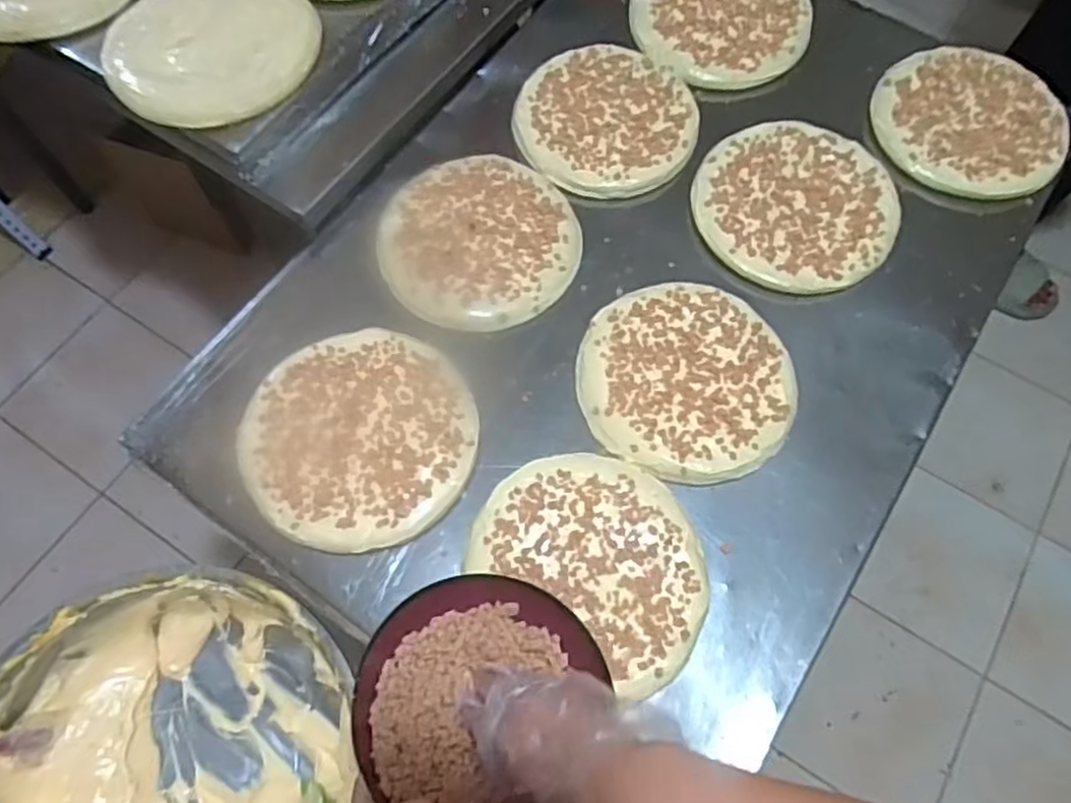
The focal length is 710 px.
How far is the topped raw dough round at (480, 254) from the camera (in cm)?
69.9
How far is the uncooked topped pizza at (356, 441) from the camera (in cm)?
61.5
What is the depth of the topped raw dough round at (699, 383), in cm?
64.6
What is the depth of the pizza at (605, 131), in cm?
76.2
